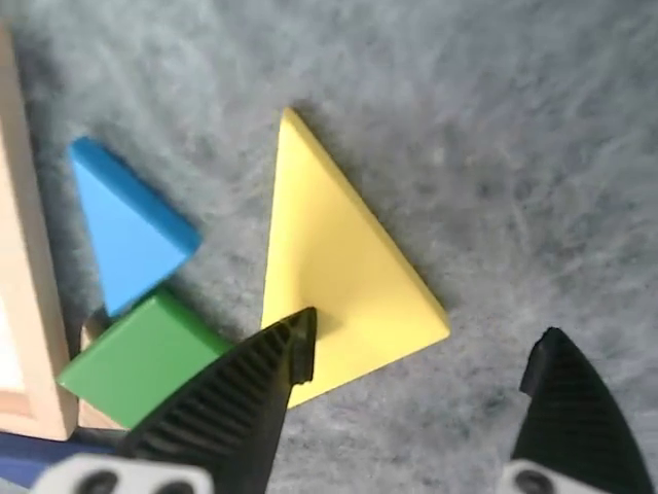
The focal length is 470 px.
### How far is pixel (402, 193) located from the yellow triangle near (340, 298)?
3 cm

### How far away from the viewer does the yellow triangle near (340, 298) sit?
12 cm

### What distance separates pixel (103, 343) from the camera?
13 cm

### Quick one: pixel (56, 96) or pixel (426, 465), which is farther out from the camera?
Pixel (426, 465)

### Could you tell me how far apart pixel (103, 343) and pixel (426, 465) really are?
11 cm

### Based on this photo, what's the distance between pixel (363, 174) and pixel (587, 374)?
6 cm

